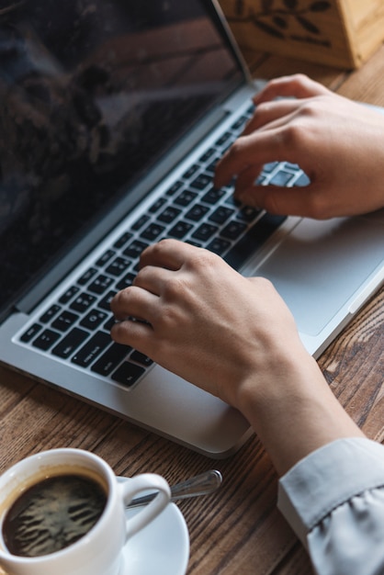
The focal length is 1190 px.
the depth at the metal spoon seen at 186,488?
636 mm
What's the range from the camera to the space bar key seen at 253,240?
782 mm
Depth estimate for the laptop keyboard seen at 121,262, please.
801 mm
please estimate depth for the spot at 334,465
596 mm
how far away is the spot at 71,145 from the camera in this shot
822 mm
